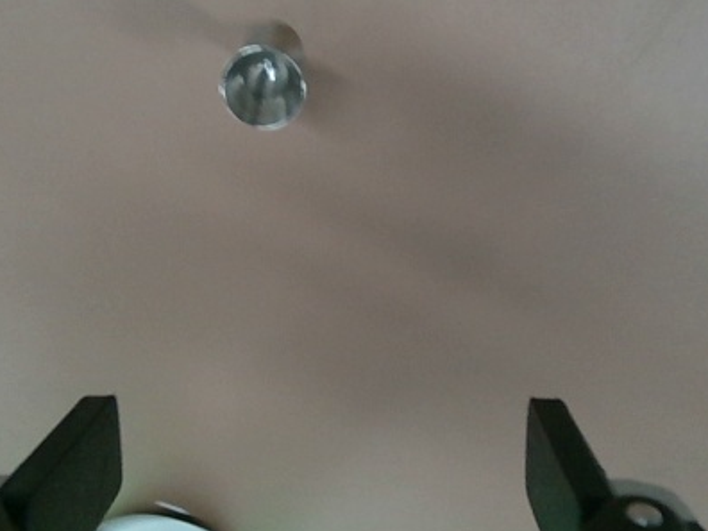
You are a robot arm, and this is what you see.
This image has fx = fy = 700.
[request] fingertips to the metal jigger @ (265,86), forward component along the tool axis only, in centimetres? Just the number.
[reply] 24
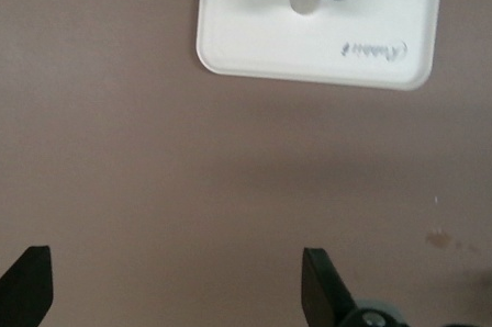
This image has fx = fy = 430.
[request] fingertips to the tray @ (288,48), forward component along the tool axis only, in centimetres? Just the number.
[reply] 39
